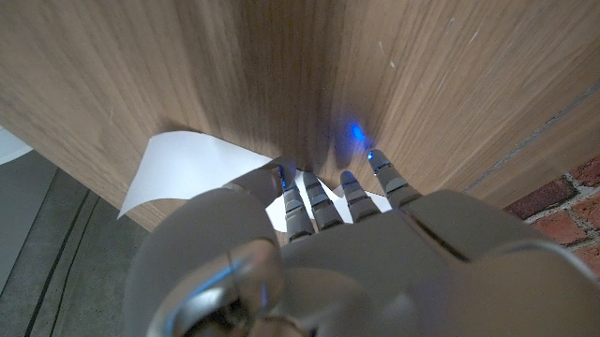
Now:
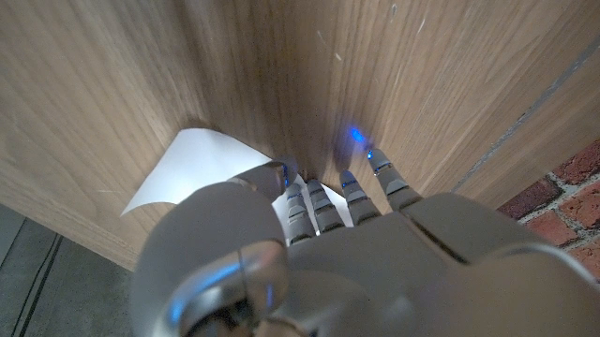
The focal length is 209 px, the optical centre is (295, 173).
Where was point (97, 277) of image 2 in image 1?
[118, 249]
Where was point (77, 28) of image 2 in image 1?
[174, 38]
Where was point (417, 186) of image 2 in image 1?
[437, 182]
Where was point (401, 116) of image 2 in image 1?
[437, 118]
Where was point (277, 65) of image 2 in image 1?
[336, 71]
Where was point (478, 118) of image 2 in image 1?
[508, 121]
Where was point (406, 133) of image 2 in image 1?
[438, 133]
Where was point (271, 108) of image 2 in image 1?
[322, 108]
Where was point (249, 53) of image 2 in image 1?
[314, 60]
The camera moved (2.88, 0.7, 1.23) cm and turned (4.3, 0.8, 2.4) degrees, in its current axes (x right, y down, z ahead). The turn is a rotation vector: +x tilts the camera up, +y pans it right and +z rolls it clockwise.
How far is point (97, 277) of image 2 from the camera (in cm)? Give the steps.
Match in image 1: (118, 249)
Lens distortion: small, but non-square pixels can throw off triangulation
Depth by eye ≈ 58.9 cm
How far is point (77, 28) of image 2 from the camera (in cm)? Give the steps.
Match in image 1: (174, 38)
Lens distortion: small, but non-square pixels can throw off triangulation
Depth by eye ≈ 8.1 cm
